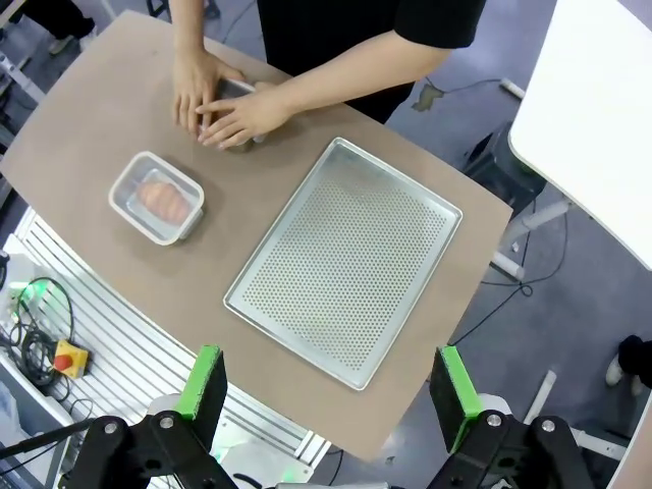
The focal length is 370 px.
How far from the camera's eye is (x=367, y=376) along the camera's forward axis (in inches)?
25.58

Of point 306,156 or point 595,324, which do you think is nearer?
point 306,156

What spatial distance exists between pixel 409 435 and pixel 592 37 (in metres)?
1.763

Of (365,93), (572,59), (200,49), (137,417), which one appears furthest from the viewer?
(572,59)

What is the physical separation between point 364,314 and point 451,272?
19.3 centimetres

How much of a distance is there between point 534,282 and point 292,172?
1.419 meters

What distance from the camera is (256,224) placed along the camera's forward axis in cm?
70.3

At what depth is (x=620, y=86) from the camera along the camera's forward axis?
32.71 inches

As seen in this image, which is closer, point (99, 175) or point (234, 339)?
point (234, 339)

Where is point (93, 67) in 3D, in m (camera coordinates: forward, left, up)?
(0.772, 0.639, 0.503)

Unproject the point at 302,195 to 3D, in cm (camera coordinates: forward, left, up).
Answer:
(71.5, 4.9, 11.1)

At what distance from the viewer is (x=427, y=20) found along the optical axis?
0.452 metres

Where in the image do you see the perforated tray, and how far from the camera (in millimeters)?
[344, 264], 692 millimeters

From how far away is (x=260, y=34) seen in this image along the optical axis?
182.9 centimetres

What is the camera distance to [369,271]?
0.691 m

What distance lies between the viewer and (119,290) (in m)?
0.667

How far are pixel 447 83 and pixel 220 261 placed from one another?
1.711 metres

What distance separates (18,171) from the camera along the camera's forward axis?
28.03 inches
